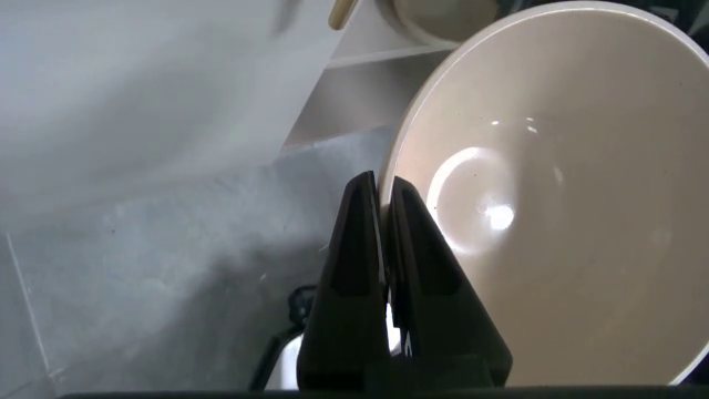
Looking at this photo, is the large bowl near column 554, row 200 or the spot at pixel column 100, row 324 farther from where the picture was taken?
spot at pixel column 100, row 324
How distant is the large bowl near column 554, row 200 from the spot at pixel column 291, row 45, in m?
0.220
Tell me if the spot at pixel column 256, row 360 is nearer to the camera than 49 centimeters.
nope
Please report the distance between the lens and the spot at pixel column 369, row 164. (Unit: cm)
83.8
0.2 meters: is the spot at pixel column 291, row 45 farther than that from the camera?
yep
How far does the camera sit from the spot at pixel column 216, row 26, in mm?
227
